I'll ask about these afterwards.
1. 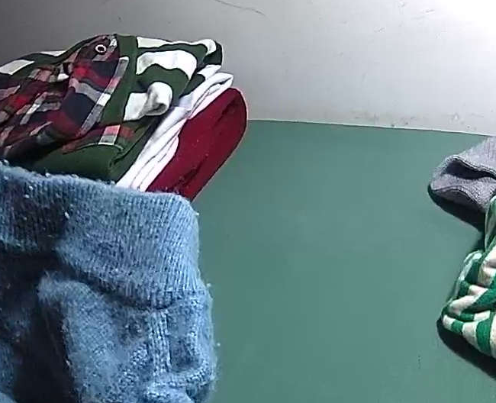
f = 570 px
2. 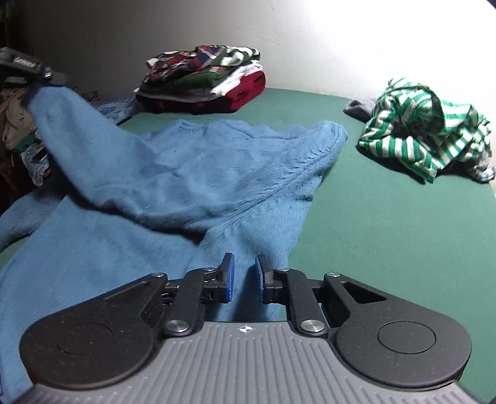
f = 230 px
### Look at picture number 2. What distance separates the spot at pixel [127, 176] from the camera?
roughly 26.7 centimeters

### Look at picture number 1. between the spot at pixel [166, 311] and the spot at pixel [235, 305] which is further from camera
the spot at pixel [235, 305]

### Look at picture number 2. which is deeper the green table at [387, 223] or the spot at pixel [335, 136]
the spot at pixel [335, 136]

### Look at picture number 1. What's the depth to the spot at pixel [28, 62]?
roughly 58.3 centimeters

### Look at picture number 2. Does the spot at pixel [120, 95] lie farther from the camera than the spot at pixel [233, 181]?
yes

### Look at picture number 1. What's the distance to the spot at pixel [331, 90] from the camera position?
roughly 57.9 centimeters

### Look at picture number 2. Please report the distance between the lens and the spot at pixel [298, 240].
roughly 20.7 centimeters

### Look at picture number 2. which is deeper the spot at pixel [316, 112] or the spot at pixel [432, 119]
the spot at pixel [316, 112]

